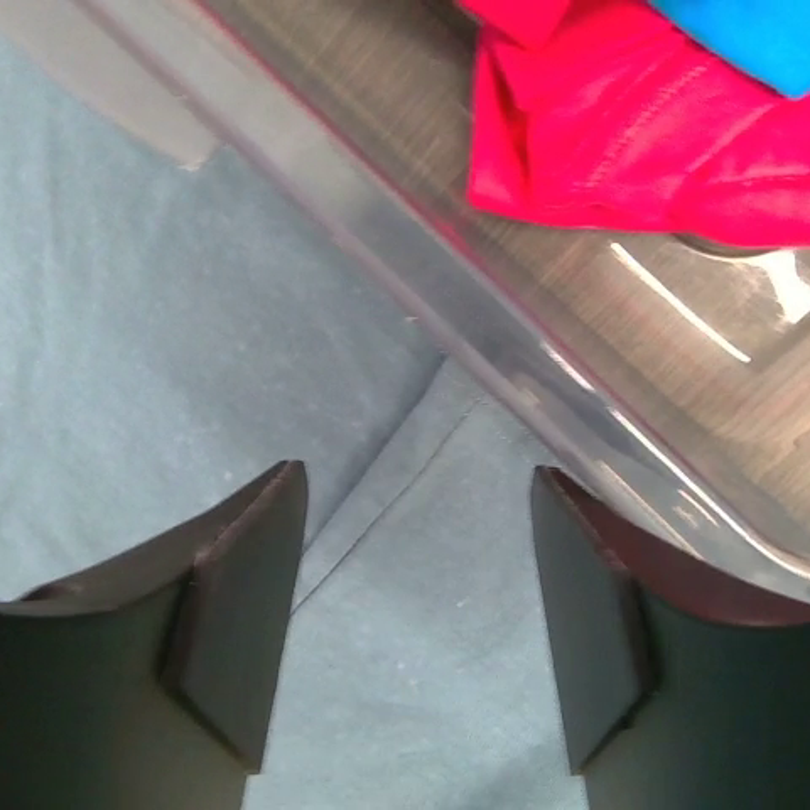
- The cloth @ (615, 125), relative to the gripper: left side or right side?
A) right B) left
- A
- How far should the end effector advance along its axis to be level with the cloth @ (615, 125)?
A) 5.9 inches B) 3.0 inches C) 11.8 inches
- B
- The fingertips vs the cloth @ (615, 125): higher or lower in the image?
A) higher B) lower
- B
